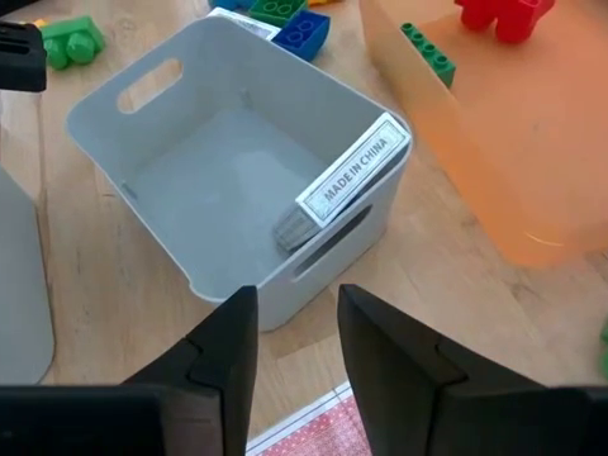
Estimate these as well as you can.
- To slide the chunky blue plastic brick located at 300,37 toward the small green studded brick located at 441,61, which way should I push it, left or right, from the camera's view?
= right
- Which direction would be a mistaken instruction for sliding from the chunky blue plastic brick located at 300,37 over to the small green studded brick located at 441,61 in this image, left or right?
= left
